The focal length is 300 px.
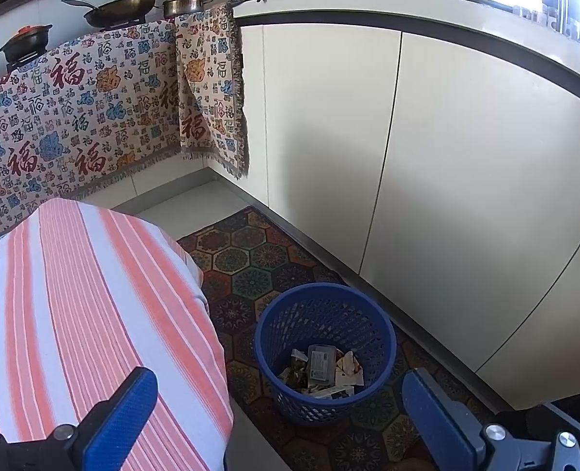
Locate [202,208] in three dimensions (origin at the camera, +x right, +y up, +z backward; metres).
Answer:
(-0.365, 0.118, -1.216)

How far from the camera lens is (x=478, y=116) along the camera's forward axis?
0.386 metres

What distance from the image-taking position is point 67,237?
0.348m

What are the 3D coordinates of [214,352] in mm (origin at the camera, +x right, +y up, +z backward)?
(-67, -102, -242)

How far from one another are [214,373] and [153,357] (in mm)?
56

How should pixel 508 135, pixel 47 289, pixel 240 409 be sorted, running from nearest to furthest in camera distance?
1. pixel 47 289
2. pixel 508 135
3. pixel 240 409

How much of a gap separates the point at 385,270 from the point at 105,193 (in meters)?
1.046

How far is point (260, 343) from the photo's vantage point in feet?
1.563

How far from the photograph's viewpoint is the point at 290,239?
3.483 ft

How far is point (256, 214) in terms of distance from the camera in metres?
1.180

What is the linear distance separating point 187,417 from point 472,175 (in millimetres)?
526

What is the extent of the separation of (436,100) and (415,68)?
0.224 feet

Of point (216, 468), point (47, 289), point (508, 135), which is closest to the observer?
point (216, 468)

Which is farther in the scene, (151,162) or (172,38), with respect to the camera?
(151,162)

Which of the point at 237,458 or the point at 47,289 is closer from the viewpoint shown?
the point at 47,289

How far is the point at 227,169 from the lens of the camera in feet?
3.642

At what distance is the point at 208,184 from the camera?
1360 millimetres

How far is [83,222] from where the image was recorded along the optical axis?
14.82 inches

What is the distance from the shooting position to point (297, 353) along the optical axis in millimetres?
622

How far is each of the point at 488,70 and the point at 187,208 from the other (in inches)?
45.73

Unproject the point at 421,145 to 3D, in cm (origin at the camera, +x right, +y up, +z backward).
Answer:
(24.0, 17.2, -49.6)

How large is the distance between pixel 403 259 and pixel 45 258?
689 millimetres

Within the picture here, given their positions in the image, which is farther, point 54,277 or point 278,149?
point 278,149
